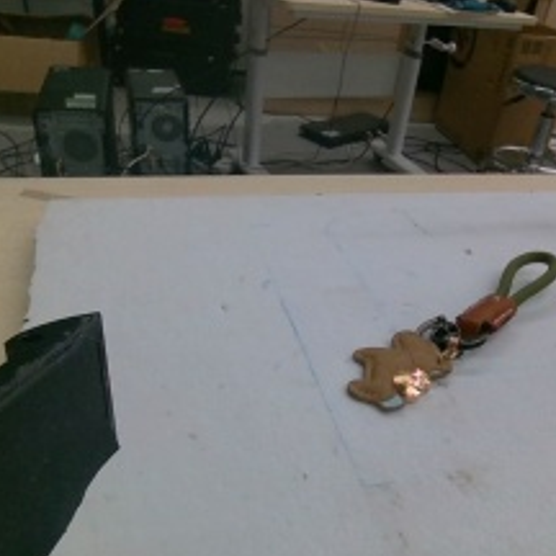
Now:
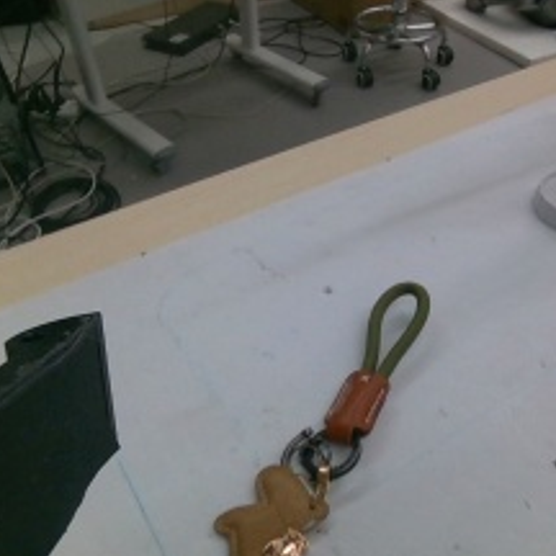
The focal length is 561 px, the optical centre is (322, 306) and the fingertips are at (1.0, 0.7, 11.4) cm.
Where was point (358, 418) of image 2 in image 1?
[488, 319]
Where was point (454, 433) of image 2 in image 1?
out of view
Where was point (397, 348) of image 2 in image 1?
[527, 289]
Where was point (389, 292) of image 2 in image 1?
[526, 255]
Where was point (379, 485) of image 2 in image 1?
[496, 372]
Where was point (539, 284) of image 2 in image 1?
out of view
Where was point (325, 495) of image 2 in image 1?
[451, 358]
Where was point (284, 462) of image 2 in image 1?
[419, 331]
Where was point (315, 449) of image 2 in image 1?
[446, 333]
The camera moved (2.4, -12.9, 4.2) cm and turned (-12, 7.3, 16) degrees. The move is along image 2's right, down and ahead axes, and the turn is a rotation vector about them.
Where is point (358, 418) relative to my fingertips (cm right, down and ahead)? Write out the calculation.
In image 1: (488, 319)
Lens distortion: small
With the camera's turn undone = (488, 319) rotated by (12, -7.3, -16) degrees = (397, 166)
Disparity in y = 166 - 418 = -252 px
Pixels from centre = 166 - 306 = -140 px
Depth = (focal length · move down - pixels from centre · move ahead) / disparity = (561 · (-12.9) - (-140) · 4.2) / (-252) = (-7236.9 - (-588)) / (-252) = -6648.9 / (-252) = 26.4 cm
Right of the camera = (x - centre x) · depth / focal length = (358 - 322) · 26.4 / 561 = 1.7 cm
Down from the camera = (y - centre y) · depth / focal length = (418 - 306) · 26.4 / 561 = 5.3 cm
Offset = (right, down, depth) - fingertips = (1.7, 5.3, 26.4) - (1.0, 0.7, 11.4) = (0.7, 4.6, 15.0) cm
Between the fingers? no
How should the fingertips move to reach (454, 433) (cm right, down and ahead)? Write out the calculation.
In image 1: out of view, so can't triangulate
Depth ≈ 27.0 cm
Right of the camera = (x - centre x) · depth / focal length = (454 - 322) · 27.0 / 561 = 6.4 cm
Down from the camera = (y - centre y) · depth / focal length = (433 - 306) · 27.0 / 561 = 6.1 cm
Offset = (right, down, depth) - fingertips = (6.4, 6.1, 27.0) - (1.0, 0.7, 11.4) = (5.4, 5.4, 15.6) cm
Between the fingers? no
